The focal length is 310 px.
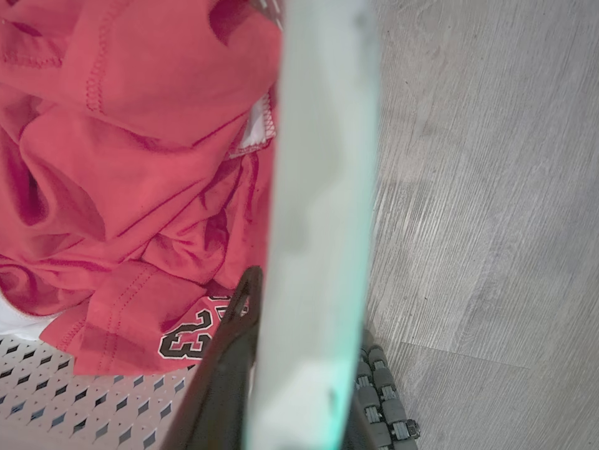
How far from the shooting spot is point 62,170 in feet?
0.423

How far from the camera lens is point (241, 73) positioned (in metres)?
0.122

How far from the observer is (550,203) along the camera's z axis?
16.77 inches

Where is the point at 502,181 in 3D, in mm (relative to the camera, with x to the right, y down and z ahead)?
(261, -56, 422)

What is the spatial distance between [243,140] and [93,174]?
0.234 ft

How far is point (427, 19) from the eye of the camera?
38.9cm

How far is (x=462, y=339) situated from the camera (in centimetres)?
45.2

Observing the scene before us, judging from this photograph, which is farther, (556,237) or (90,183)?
(556,237)

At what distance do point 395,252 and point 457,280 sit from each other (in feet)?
0.299

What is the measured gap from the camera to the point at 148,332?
16.0cm

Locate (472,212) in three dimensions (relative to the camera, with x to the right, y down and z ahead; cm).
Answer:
(22.6, -1.7, 42.9)

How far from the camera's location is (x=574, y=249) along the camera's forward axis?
1.424 ft

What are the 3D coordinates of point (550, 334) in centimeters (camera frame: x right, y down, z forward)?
(34.4, 15.0, 45.0)

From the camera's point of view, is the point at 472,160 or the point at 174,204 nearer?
the point at 174,204

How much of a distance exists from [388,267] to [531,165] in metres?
0.222

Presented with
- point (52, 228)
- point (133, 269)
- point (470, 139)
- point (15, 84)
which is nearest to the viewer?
point (15, 84)

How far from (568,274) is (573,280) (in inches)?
0.43

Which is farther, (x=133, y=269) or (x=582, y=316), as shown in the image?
(x=582, y=316)

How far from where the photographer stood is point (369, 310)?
0.447 m

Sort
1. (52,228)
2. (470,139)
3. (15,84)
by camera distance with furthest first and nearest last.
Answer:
1. (470,139)
2. (52,228)
3. (15,84)

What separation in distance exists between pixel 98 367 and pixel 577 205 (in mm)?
550

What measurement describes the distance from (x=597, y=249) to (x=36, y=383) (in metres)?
0.626

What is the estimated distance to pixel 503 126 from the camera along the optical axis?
411 millimetres
